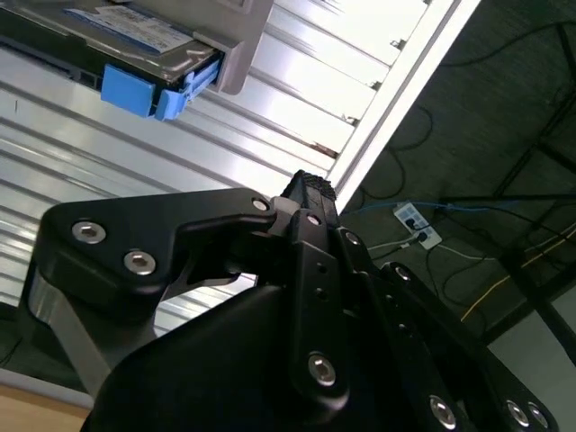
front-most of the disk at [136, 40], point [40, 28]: point [40, 28]
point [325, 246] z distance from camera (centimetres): 11.2
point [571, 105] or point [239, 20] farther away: point [571, 105]
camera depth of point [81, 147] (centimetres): 38.6
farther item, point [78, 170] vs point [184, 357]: point [78, 170]
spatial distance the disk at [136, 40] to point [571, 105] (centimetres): 134.9
